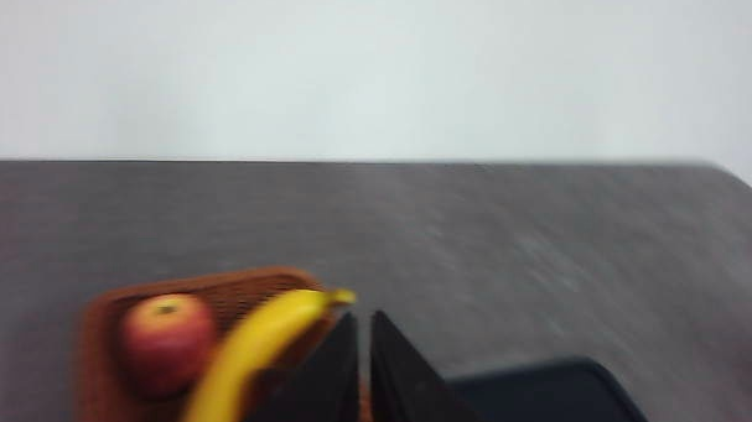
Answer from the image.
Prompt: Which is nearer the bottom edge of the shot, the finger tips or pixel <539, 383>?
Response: Pixel <539, 383> is closer to the bottom edge than the finger tips.

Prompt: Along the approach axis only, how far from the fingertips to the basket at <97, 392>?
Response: Around 21.7 centimeters forward.

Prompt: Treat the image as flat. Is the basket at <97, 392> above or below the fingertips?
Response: In the image, the basket at <97, 392> is below the fingertips.

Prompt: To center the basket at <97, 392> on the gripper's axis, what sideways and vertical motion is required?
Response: Go 18.8 centimeters to the left and 19.8 centimeters down.

